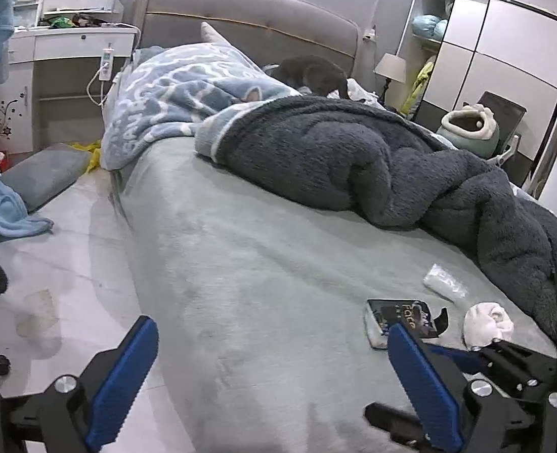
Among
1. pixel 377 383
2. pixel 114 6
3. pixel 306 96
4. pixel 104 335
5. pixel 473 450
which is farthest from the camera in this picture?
pixel 114 6

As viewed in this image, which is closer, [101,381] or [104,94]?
[101,381]

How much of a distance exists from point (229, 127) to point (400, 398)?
43.7cm

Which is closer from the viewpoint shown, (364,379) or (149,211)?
(364,379)

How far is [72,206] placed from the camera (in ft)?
3.308

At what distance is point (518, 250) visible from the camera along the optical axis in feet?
1.376

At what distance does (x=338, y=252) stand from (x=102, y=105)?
1333mm

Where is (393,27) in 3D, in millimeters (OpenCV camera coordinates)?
(978, -1686, 2100)

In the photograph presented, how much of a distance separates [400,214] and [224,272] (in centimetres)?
30.5

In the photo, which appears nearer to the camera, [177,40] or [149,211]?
[149,211]

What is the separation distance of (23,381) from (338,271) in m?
0.706

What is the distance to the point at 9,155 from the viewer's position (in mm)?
1035

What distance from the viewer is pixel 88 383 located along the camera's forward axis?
0.068m

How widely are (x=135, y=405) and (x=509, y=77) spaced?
2634 mm

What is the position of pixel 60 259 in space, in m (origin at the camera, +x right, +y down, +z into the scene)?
(-0.672, 0.098, 0.784)

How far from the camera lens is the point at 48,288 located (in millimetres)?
684

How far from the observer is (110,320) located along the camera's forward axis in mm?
683

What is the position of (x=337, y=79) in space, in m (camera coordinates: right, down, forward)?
(0.244, -0.608, 1.172)

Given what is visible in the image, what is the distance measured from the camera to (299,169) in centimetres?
45.6

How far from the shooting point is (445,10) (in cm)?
189.3

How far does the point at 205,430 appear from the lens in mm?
314

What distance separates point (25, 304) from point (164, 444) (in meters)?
0.526

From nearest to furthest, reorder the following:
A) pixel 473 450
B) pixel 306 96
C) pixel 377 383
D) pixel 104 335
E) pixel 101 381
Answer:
pixel 473 450
pixel 101 381
pixel 377 383
pixel 306 96
pixel 104 335
